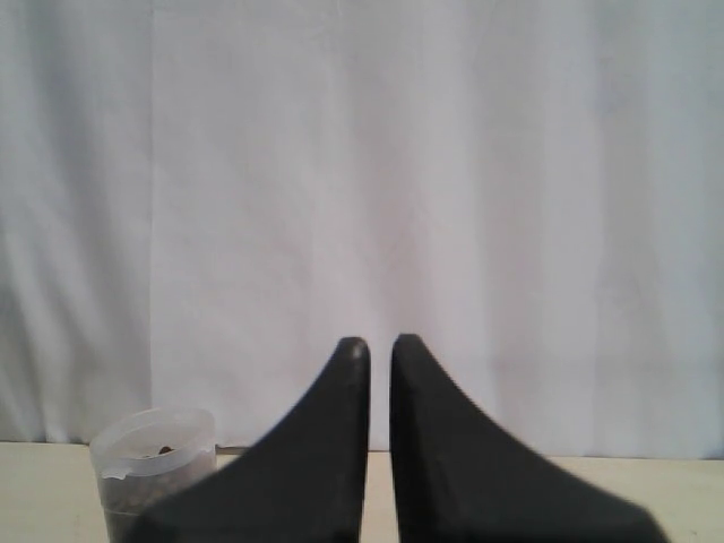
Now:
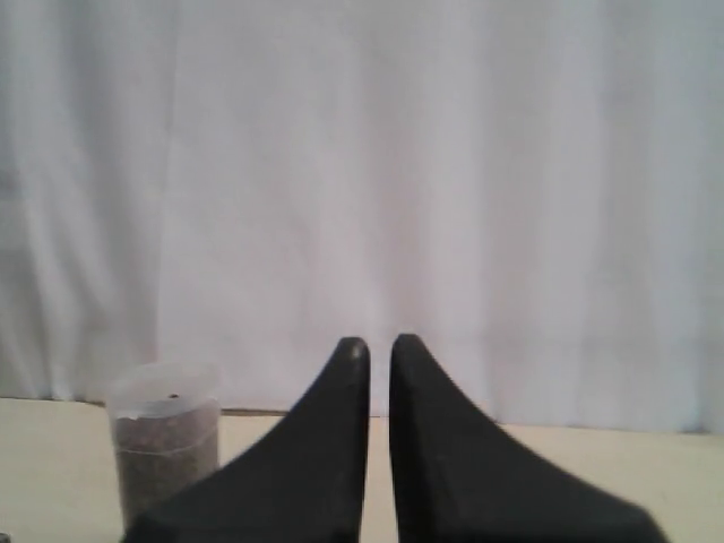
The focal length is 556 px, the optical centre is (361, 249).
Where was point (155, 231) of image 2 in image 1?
[147, 263]
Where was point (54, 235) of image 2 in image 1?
[43, 271]
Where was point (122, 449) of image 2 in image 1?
[112, 511]
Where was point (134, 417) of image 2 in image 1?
[121, 477]
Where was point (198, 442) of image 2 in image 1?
hidden
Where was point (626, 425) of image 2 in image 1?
[646, 452]
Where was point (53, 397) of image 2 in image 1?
[47, 439]
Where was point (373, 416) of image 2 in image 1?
[380, 450]
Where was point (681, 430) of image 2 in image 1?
[704, 456]
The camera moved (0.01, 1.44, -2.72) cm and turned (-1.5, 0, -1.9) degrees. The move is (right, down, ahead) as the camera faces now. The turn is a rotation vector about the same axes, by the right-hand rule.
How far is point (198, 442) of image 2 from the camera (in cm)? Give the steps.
Same point in image 1: hidden, so can't triangulate
Depth ≈ 42.1 cm
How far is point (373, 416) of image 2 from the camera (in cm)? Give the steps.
Same point in image 1: (380, 450)
Lens distortion: small
With the camera's turn undone = (380, 450) rotated by (1.5, 0, 1.9) degrees = (373, 434)
Parallax in y = 434 - 416 = 18 px
Pixels from centre = 434 - 249 = 185 px
Depth = (focal length · move down - pixels from centre · move ahead) / parallax = (556 · 1.44 - 185 · (-2.72)) / 18 = (800.64 - (-503.2)) / 18 = 1303.84 / 18 = 72.4 cm
